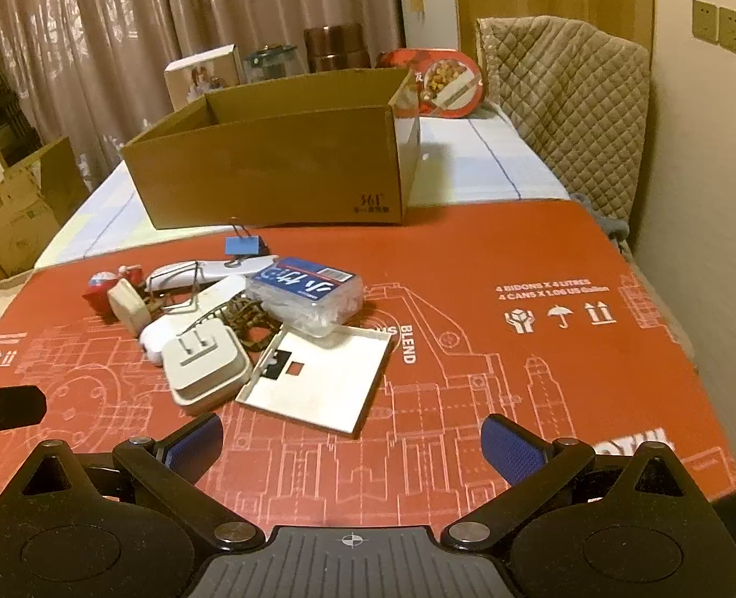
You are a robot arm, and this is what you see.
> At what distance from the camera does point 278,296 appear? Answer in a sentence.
It's roughly 30.0 centimetres from the lens.
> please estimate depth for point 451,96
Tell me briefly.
Roughly 64.1 centimetres from the viewpoint.
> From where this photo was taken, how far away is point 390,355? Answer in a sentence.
It's 29.4 centimetres away.
